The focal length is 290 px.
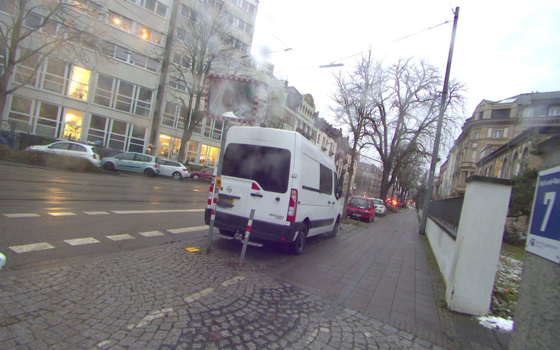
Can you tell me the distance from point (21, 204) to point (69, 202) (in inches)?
44.9

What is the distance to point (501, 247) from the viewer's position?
13.1 ft

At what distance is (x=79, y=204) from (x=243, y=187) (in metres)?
4.68

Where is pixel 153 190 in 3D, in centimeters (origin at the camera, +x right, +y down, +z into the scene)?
(-573, 68, 1342)

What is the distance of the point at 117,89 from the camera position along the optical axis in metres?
28.9

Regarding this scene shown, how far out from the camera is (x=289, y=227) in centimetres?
554

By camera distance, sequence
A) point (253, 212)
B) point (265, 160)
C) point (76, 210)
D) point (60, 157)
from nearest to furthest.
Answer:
point (253, 212), point (265, 160), point (76, 210), point (60, 157)

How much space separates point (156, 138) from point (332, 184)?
103ft

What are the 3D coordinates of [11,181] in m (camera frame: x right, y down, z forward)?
(-7.97, 0.20, 8.82)

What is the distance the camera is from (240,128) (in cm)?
624

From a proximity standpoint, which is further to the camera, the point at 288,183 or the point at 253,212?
the point at 288,183

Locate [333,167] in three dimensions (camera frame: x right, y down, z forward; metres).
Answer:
(1.56, -0.20, 8.56)

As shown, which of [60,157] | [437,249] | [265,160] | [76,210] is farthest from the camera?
[60,157]

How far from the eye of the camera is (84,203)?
7648 mm

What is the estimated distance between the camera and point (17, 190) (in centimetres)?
768

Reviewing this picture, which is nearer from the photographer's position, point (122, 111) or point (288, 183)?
point (288, 183)

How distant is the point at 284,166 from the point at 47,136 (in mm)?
28762

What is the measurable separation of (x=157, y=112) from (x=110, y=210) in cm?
3108

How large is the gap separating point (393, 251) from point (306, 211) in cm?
380

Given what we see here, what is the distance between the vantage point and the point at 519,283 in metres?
6.14

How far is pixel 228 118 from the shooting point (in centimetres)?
509

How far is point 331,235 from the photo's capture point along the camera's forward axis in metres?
9.52

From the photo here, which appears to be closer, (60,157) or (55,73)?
(60,157)
